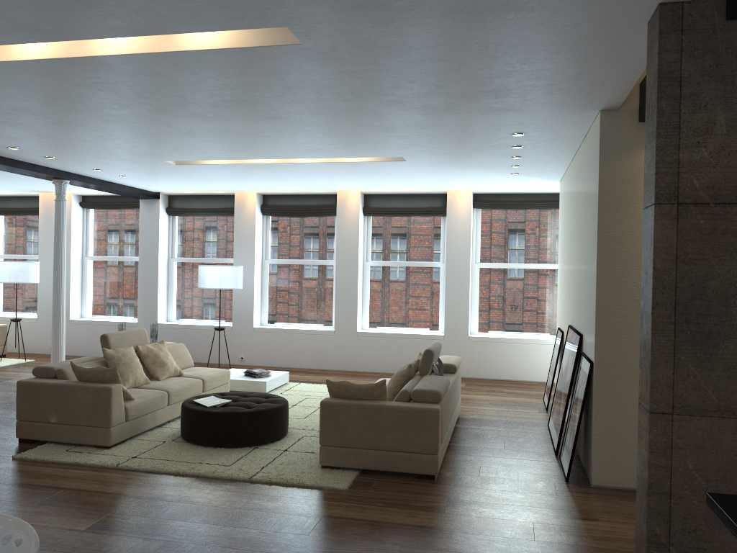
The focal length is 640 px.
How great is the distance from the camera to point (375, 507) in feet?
14.9

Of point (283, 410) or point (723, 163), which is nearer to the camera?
point (723, 163)

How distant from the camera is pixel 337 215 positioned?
1071 cm

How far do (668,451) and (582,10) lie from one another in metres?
2.20

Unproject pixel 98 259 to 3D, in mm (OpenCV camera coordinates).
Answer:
(-5083, -319, 12037)

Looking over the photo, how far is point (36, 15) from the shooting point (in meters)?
3.39

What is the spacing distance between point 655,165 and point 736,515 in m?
1.69

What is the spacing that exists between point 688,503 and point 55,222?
8.74 meters

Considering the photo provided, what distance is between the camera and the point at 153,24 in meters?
3.48

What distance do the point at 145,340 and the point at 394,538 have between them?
4600 millimetres

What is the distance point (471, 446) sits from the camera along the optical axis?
6.21m

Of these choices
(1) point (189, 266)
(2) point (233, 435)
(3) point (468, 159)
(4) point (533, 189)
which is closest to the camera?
(2) point (233, 435)

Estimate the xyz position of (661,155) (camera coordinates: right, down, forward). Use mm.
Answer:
(1410, -583, 3069)

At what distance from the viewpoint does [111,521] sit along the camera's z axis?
4.19m

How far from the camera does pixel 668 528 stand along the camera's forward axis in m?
3.07

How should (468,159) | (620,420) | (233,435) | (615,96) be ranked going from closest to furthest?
(615,96) < (620,420) < (233,435) < (468,159)

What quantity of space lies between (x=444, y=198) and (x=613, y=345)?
5.89 metres

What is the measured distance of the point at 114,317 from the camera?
11924 mm

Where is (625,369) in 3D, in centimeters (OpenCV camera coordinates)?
(202, 74, 504)

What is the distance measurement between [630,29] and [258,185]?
7.33m

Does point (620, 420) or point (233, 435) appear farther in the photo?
point (233, 435)

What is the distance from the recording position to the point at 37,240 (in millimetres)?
12375

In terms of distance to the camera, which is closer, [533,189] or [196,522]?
[196,522]
